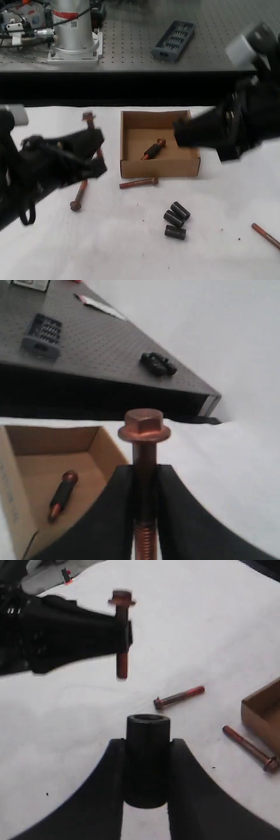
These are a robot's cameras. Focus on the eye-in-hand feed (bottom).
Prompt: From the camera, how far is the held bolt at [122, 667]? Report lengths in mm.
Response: 198 mm.

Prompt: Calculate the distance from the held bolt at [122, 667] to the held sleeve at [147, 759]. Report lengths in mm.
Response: 101 mm.

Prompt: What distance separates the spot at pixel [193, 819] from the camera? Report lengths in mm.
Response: 68 mm.

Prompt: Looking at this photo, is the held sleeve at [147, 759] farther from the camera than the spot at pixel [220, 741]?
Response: No.

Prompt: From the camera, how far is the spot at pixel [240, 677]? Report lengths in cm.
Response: 39.4 cm.

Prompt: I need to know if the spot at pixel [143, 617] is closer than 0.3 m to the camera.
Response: No.

